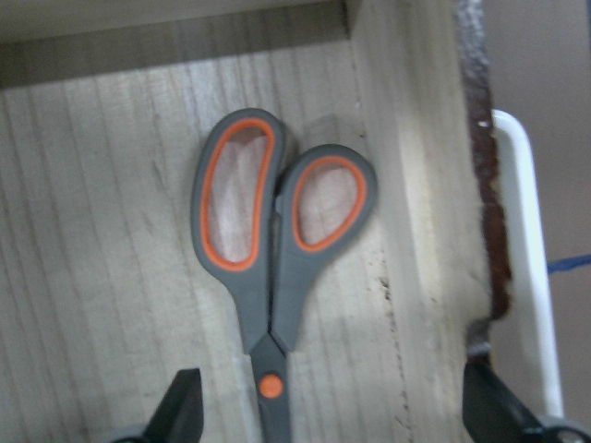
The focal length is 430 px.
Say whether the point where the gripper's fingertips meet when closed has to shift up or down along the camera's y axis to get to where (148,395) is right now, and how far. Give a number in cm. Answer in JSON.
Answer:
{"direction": "down", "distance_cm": 1.9}

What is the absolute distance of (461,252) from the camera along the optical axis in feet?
0.466

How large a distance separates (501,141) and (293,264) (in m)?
0.098

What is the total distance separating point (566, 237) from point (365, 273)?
0.674 feet

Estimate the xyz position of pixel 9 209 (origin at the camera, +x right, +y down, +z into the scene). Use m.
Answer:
(-0.119, -0.005, 0.178)

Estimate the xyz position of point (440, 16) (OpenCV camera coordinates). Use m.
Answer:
(0.043, -0.061, 0.128)

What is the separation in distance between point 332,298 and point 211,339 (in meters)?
0.058

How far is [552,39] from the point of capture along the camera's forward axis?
0.304 metres

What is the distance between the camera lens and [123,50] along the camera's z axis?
0.177m

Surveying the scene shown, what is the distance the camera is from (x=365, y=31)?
173mm

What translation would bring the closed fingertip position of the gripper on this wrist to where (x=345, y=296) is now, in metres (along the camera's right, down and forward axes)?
(0.011, -0.023, 0.040)

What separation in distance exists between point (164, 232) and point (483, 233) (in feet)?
0.418

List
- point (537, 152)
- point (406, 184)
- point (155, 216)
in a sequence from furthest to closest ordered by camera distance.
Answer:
1. point (537, 152)
2. point (155, 216)
3. point (406, 184)

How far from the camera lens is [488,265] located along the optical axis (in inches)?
5.14

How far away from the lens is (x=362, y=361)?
0.662 ft

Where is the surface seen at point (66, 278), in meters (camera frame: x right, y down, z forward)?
(-0.098, 0.024, 0.182)

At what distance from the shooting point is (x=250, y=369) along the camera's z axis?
0.641 feet

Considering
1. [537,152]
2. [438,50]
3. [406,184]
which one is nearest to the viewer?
[438,50]

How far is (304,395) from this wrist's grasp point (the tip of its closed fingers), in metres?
0.046

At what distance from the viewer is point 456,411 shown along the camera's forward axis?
0.166m

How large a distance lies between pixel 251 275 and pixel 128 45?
108 mm

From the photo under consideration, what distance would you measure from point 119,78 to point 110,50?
0.46 inches

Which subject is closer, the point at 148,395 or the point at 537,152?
the point at 148,395

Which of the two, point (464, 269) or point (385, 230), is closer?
point (464, 269)

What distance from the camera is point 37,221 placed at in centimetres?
17.9

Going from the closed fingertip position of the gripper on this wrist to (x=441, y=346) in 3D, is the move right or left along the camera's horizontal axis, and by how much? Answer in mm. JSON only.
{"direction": "right", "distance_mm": 44}

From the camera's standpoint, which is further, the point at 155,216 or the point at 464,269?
the point at 155,216
